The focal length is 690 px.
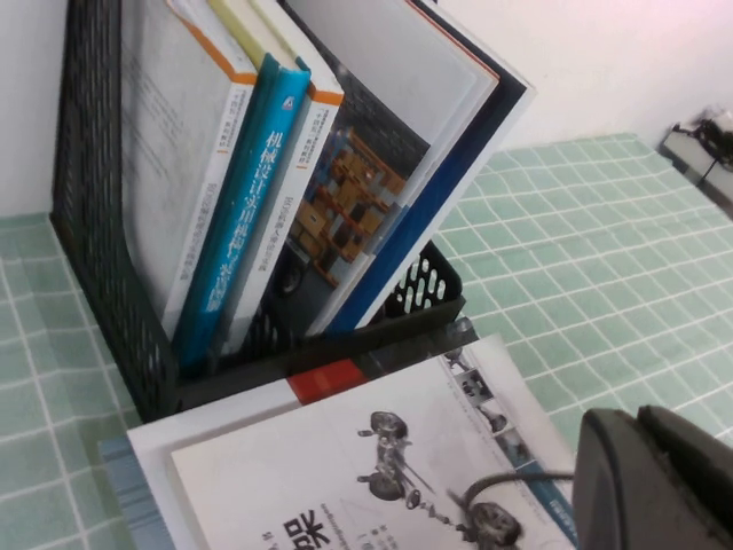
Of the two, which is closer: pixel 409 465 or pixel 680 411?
pixel 409 465

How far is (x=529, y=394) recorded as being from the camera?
0.534 meters

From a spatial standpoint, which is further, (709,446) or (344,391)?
(344,391)

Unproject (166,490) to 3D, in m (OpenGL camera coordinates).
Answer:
(-0.121, -0.125, -0.419)

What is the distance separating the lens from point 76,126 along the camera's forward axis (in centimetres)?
52.6

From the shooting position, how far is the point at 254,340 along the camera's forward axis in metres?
0.530

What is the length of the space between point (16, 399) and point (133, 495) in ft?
0.476

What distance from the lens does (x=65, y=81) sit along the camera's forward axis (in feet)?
1.716

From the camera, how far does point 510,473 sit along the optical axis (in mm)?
485

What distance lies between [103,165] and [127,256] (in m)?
0.070

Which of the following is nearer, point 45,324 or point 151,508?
point 151,508

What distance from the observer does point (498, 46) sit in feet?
2.662

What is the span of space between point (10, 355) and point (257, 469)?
0.223m

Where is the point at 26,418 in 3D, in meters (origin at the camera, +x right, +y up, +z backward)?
(-0.238, -0.095, -0.489)

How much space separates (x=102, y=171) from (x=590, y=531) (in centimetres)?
46.6

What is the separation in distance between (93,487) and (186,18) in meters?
0.305

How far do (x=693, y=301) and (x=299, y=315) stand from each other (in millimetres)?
564

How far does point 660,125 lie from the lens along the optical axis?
3.932ft

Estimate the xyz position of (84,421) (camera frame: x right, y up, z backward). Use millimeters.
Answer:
(-203, -99, -501)

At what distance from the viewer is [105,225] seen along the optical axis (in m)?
0.516

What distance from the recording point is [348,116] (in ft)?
1.541

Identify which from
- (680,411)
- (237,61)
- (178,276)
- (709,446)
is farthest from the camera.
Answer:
(680,411)

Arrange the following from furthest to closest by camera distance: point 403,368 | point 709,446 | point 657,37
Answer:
point 657,37
point 403,368
point 709,446
